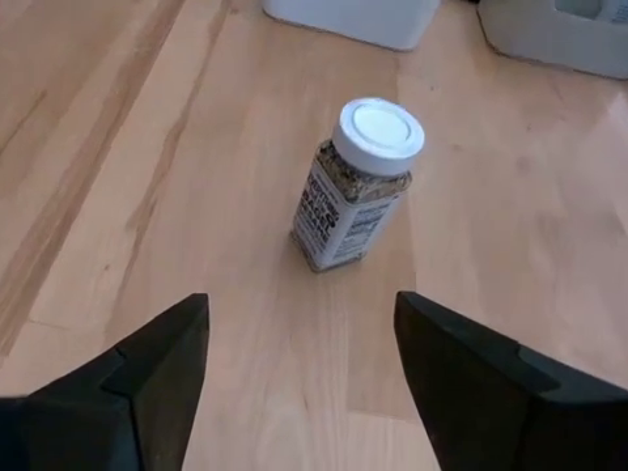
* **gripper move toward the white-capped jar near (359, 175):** 4.0 centimetres right / 0.9 centimetres up / 11.9 centimetres forward
